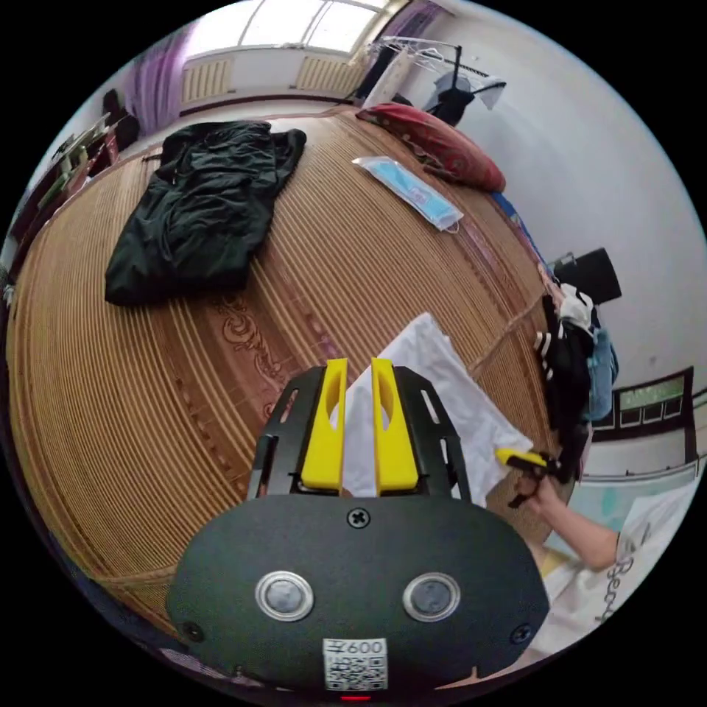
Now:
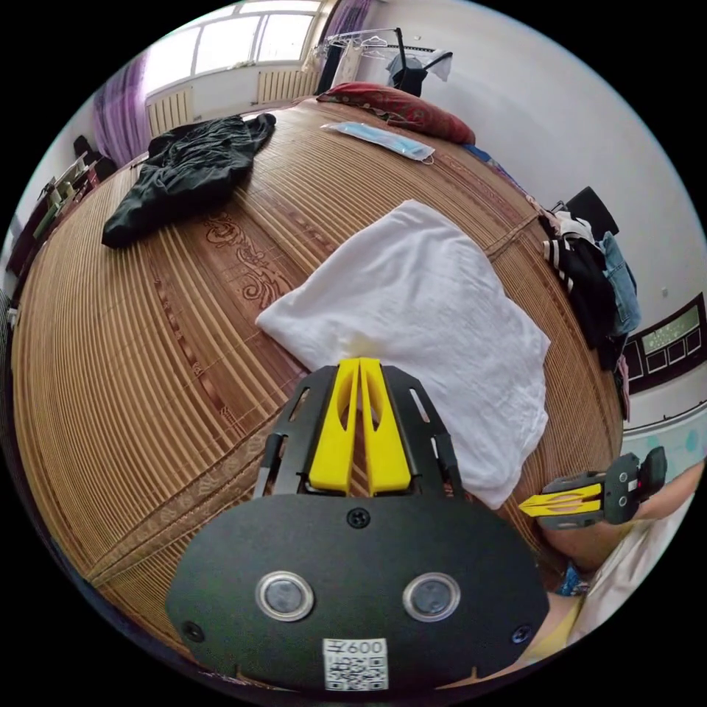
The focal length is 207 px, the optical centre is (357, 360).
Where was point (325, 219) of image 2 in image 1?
[340, 328]
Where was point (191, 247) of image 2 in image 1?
[207, 344]
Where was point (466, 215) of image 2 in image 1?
[473, 310]
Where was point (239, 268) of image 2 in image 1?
[258, 382]
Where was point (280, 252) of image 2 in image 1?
[297, 371]
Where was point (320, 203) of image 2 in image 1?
[338, 303]
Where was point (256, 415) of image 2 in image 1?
hidden
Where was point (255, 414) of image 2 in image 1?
hidden
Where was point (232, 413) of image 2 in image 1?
hidden
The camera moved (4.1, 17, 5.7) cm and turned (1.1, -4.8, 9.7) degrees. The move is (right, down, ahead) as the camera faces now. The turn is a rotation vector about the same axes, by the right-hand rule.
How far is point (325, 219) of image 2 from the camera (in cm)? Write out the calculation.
In image 1: (340, 328)
Lens distortion: too large to triangulate
Depth by eye: about 26.5 cm
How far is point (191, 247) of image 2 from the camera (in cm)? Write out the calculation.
In image 1: (207, 344)
Lens distortion: too large to triangulate
Depth by eye: about 20.6 cm
